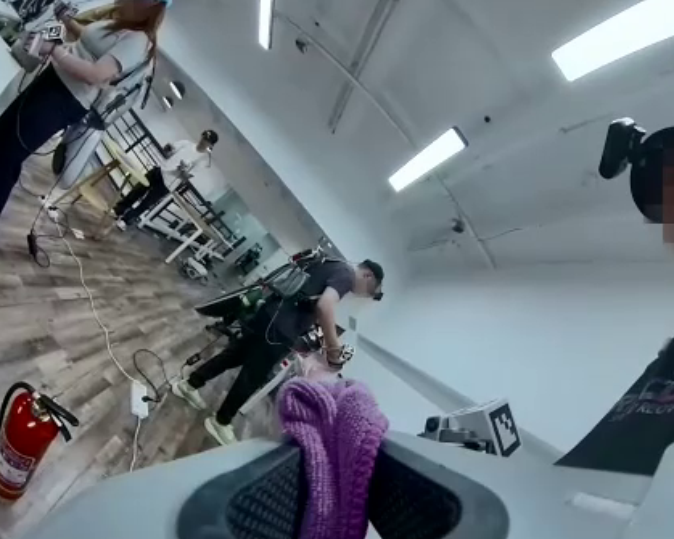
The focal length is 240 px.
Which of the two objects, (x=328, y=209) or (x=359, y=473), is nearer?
(x=359, y=473)

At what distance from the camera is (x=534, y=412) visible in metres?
1.029

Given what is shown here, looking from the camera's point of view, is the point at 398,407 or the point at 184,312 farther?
the point at 184,312

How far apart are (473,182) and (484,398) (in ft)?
7.150

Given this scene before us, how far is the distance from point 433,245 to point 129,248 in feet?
12.893

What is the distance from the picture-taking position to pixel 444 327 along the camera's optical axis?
2.354 meters

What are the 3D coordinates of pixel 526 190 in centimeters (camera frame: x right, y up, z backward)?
(178.3, 81.2, -199.6)

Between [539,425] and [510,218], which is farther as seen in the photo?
[510,218]

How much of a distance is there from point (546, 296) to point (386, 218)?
2.768 metres

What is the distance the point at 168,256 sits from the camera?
3.321 m

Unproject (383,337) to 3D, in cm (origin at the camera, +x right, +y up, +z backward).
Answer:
(60.1, -85.2, -299.5)

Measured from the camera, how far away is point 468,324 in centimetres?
214.6

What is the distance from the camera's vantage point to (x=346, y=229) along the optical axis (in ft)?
12.879

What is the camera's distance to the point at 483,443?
183mm

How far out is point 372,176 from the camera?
3.953 meters

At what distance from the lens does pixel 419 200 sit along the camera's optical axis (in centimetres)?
334.3

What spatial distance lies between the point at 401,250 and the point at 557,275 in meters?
2.499

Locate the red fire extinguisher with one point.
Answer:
(16, 443)
